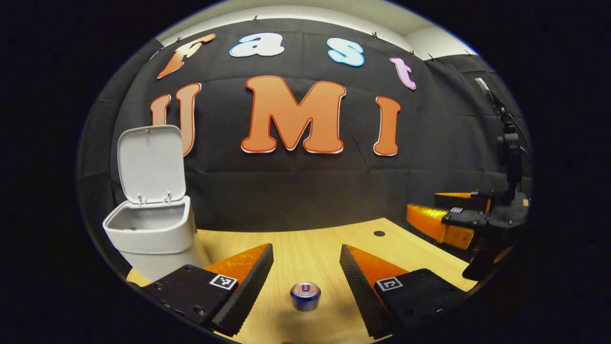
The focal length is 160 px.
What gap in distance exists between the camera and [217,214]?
57.9cm

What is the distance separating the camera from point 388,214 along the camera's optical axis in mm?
718

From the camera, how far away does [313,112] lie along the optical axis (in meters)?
0.52

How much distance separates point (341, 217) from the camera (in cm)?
67.1

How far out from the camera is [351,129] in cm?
57.4

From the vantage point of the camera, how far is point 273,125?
0.52 metres

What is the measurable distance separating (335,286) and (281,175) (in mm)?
479

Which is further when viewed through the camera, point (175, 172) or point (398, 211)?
point (398, 211)

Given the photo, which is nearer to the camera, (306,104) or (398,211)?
(306,104)

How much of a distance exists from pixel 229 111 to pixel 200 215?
0.53 metres

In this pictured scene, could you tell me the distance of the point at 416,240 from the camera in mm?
493

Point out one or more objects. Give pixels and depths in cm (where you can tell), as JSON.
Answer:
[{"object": "wooden desk", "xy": [330, 243], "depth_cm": 55.3}, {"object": "blue pop can", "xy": [305, 295]}, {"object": "white bin", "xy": [148, 233]}]

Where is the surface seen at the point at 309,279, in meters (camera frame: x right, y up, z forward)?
(0.015, -0.363, 0.355)

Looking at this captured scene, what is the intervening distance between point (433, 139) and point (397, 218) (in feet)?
1.91

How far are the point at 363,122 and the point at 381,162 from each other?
0.723ft

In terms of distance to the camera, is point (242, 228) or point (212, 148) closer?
point (212, 148)

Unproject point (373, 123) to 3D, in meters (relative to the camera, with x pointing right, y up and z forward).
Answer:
(0.299, 0.241, 0.580)

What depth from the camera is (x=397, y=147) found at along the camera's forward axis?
63.3 cm
